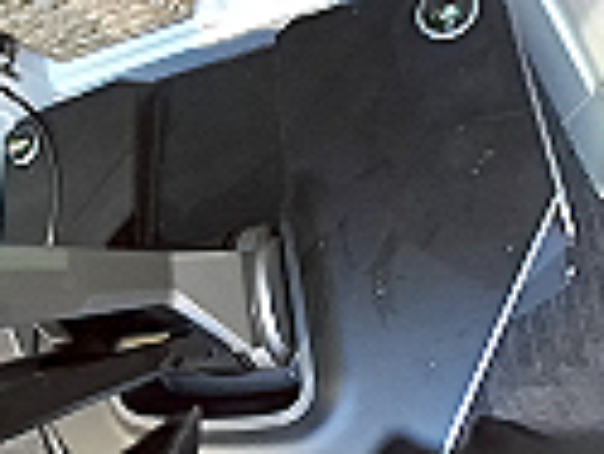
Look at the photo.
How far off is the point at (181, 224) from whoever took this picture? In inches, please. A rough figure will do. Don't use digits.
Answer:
nineteen inches
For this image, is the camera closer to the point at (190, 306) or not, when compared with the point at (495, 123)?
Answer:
yes
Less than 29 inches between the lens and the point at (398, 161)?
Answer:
yes
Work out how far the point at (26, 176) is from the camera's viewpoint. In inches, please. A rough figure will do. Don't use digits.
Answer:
twenty-one inches
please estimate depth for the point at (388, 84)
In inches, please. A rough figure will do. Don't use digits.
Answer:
seventeen inches
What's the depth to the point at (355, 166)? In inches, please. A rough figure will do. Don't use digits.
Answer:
sixteen inches
